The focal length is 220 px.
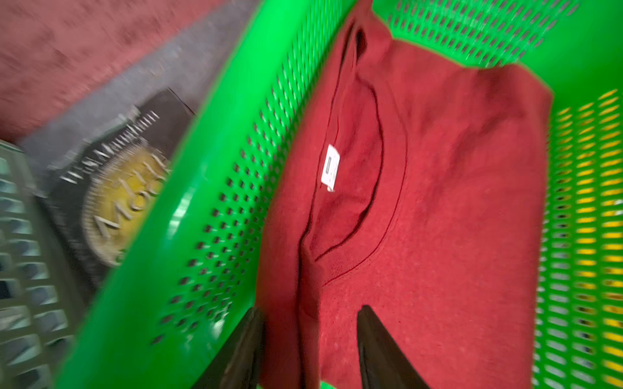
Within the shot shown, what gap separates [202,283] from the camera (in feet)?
0.354

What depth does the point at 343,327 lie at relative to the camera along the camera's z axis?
148 mm

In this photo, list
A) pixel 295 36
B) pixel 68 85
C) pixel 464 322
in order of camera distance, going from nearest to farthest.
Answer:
pixel 295 36 → pixel 464 322 → pixel 68 85

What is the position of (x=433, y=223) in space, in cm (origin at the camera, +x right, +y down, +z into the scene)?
(9.5, 2.2, 16.6)

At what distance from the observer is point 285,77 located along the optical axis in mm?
131

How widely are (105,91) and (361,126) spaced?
0.290 meters

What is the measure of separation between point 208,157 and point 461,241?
0.179 metres

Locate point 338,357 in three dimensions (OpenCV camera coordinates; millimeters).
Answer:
(20, 102, 144)

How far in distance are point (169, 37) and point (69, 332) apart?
300 mm

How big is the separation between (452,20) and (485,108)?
82 millimetres

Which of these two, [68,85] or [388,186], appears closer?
[388,186]

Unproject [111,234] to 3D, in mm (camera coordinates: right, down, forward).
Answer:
(-166, 33, 183)

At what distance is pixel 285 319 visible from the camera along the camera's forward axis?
3.83 inches

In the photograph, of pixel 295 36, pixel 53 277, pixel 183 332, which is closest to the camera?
pixel 183 332

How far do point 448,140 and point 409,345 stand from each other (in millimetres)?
149

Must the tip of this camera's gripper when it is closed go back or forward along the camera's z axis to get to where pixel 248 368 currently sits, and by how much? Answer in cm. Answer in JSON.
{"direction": "back", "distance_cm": 2.0}

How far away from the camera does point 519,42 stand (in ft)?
0.625

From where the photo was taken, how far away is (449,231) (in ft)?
0.543

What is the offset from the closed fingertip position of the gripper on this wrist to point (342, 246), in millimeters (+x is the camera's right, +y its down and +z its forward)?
(23, -15, 58)

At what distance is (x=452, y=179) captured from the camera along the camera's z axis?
0.564 feet

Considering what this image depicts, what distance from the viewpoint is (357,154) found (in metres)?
0.172

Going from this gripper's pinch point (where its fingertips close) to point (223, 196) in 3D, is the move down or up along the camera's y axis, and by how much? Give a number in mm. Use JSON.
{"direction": "up", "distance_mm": 48}

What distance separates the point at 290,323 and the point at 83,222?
0.206 meters

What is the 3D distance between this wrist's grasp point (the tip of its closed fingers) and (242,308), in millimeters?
73

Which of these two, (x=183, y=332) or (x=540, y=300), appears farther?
(x=540, y=300)

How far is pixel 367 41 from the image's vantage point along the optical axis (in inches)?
7.48

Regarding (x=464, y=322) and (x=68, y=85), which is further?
(x=68, y=85)
